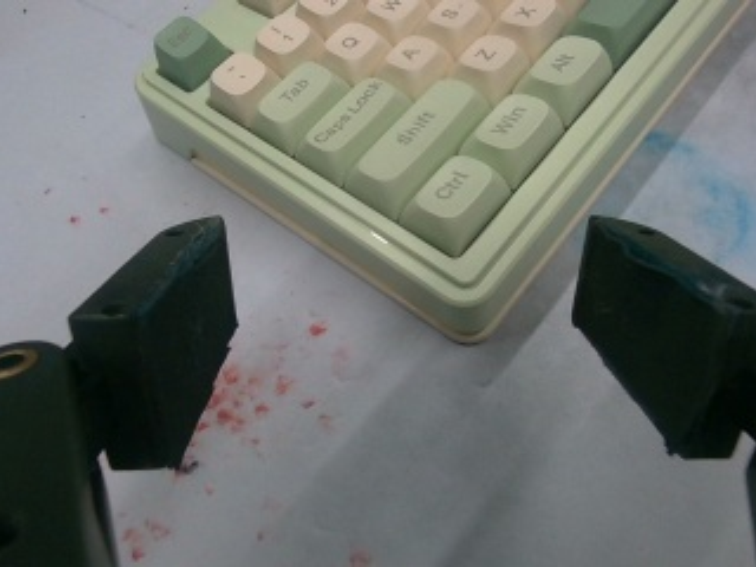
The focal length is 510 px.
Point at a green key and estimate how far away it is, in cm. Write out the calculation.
Pixel: (192, 53)
Opposite edges: (163, 75), (206, 32)
Size in the image = √((206 − 163)² + (75 − 32)²) = 61 px
Physical size ≈ 2.0 cm
Depth = focal length × physical size ÷ size in the image = 510 × 2.0 ÷ 61 = 16.7 cm
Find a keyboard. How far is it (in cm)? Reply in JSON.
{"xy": [421, 126], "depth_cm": 13.0}
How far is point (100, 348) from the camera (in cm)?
7.2
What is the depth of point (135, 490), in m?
0.133
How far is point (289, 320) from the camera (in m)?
0.147
